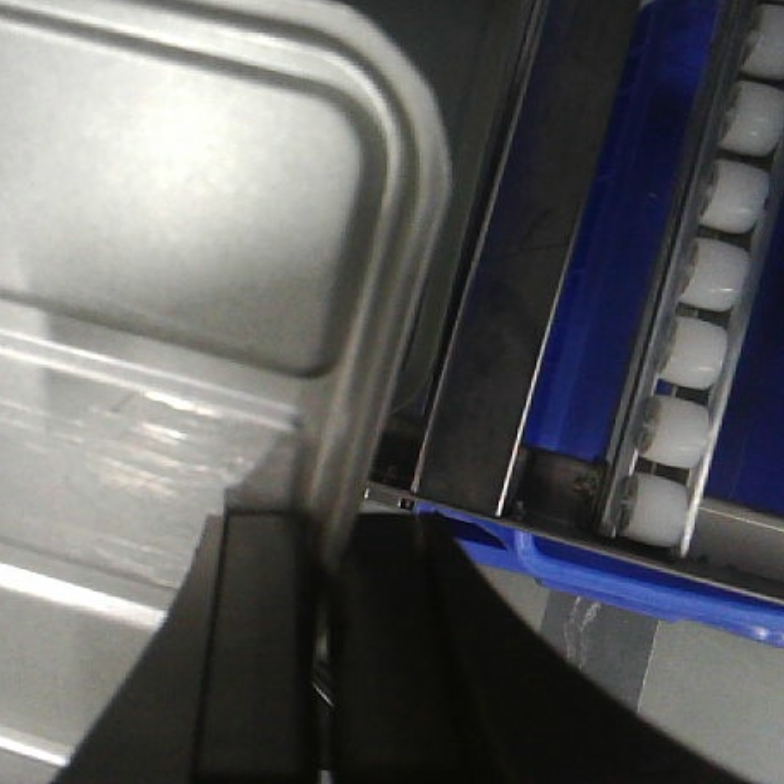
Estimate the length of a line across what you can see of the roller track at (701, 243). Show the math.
Physical size: about 4.4 cm
Edge pixels: (666, 234), (763, 260)
Apparent size = sqrt((763 - 666)^2 + (260 - 234)^2) = 100 px
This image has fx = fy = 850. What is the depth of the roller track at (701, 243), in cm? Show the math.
Depth = focal length * physical size / apparent size = 850 * 4.4 / 100 = 37.4 cm
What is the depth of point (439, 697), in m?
0.08
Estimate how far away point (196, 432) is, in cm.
12.0
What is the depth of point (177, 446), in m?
0.12
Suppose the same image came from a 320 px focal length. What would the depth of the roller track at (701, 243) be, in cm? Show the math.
Depth = focal length * physical size / apparent size = 320 * 4.4 / 100 = 14.1 cm
